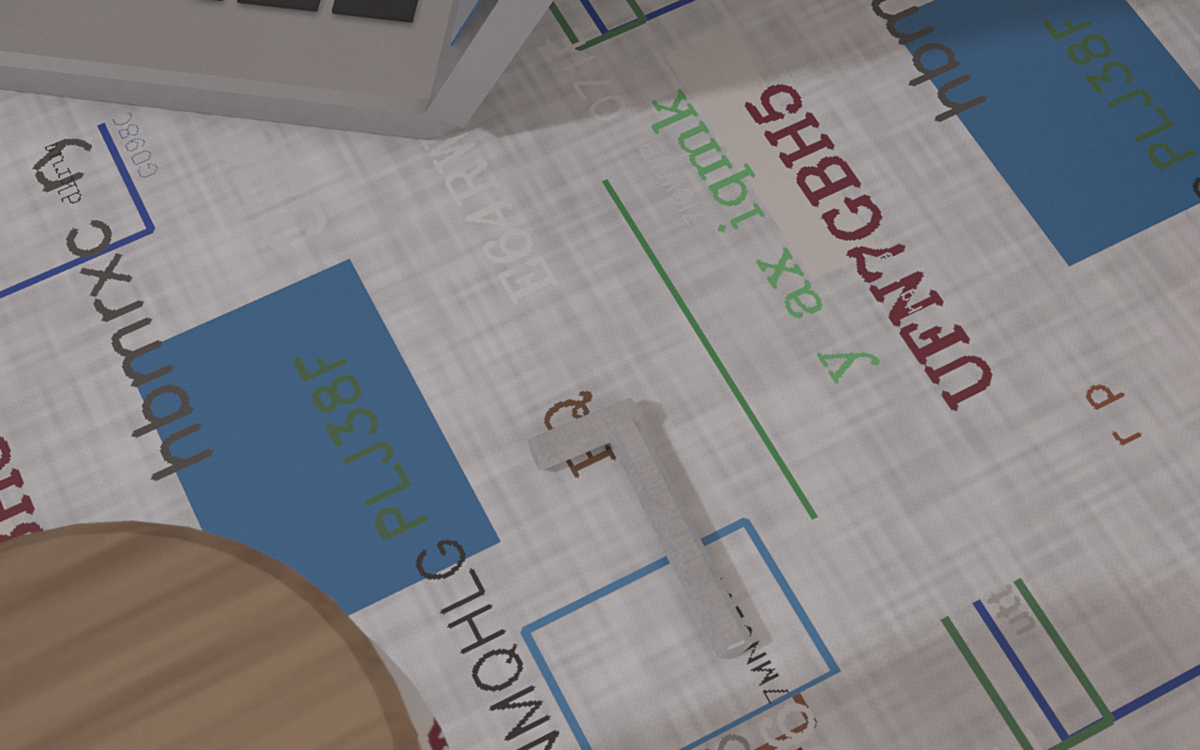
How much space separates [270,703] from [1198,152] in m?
0.254

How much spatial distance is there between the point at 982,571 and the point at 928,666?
2.0 centimetres

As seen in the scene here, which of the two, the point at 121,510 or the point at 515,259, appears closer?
the point at 121,510

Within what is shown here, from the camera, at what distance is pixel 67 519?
324mm

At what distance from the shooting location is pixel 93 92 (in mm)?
360

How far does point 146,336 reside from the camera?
0.340 metres

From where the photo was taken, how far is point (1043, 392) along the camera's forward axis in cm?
33.2

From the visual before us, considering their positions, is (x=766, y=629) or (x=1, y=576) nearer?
(x=1, y=576)

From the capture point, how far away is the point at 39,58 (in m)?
0.355

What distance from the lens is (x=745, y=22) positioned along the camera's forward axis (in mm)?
371

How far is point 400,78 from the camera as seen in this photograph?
351 millimetres

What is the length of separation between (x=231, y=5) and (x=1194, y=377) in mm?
196

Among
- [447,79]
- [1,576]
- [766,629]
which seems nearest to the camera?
[1,576]

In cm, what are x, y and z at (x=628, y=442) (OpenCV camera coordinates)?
(0.5, 1.2, 32.2)

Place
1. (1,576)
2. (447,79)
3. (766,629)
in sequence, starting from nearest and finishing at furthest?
(1,576)
(766,629)
(447,79)

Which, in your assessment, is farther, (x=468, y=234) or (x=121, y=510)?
(x=468, y=234)

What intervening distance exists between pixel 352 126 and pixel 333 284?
3.4 centimetres

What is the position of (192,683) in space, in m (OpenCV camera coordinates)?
(-0.035, 0.027, 0.159)

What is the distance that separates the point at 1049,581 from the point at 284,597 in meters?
0.186

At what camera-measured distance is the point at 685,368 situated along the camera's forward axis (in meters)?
0.335

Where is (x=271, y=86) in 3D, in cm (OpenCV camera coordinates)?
(-6.3, -5.5, 35.2)

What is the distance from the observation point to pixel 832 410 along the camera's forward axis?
0.331 meters

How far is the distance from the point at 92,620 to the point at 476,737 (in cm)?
15.0
